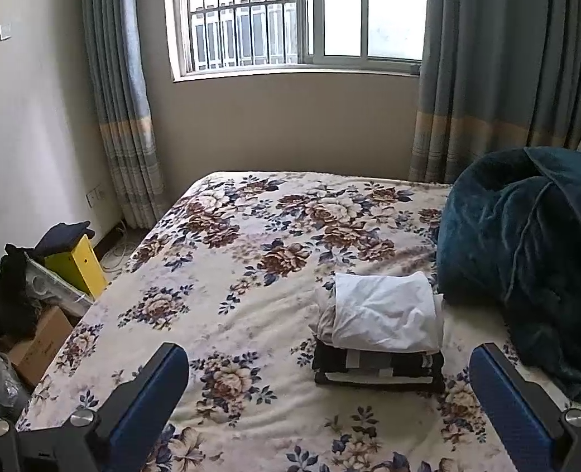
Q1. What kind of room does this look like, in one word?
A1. Bedroom

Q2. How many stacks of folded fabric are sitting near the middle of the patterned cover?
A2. There is one stack.

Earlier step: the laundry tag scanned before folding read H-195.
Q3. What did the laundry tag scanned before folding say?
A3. It said H-195.

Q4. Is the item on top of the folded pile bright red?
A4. No, it's white.

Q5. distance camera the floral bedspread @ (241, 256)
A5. Approximately 1.12 metres

